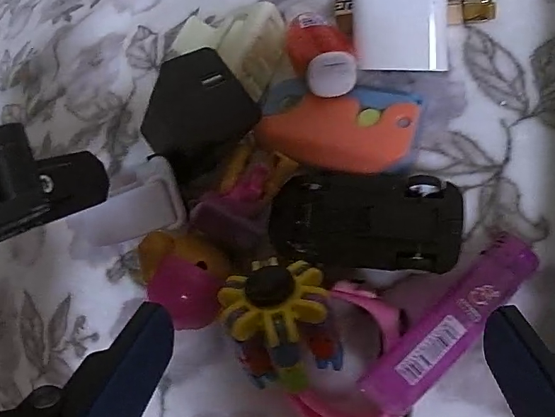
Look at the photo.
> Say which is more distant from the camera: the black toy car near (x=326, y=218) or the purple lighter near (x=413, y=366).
black toy car
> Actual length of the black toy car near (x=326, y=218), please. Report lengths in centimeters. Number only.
7.4
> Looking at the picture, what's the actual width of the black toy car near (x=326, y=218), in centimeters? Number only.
3.5
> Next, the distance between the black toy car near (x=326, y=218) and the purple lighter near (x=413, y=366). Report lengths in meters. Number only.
0.063
